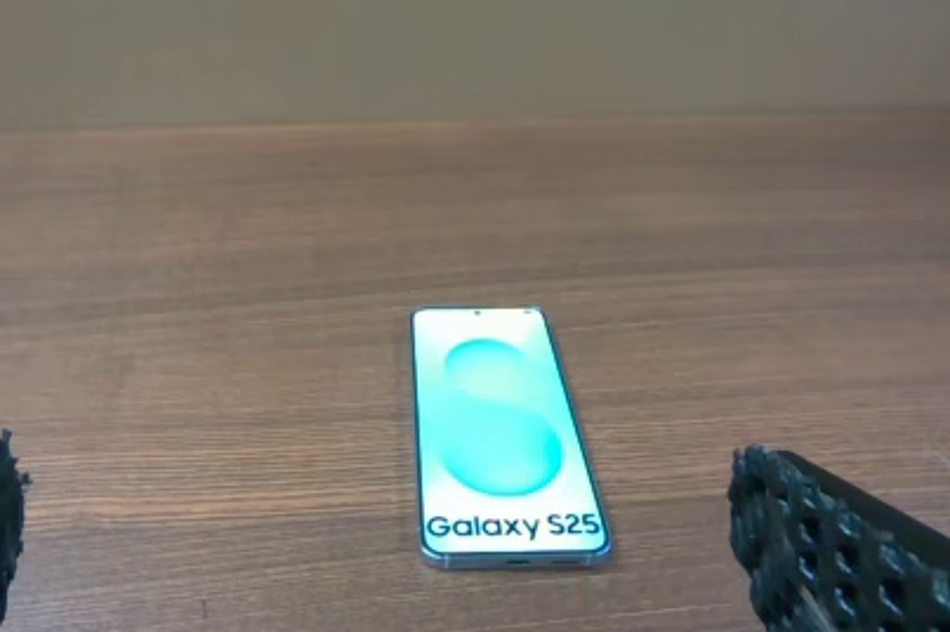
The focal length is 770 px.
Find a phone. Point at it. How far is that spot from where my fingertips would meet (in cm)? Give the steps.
Where the fingertips would meet: at (384, 483), depth ≈ 9.5 cm
Phone: at (510, 496), depth ≈ 29.4 cm
Forward = object depth - fingertip depth = 29.4 - 9.5 = 19.9 cm
Right of the fingertips ≈ 4.6 cm
Down from the fingertips ≈ 7.6 cm
Total distance = sqrt(forward^2 + right^2 + down^2) = sqrt(19.9^2 + 4.6^2 + 7.6^2) = 21.8 cm
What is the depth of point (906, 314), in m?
0.405
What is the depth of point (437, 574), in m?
0.272
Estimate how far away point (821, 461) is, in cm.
31.7
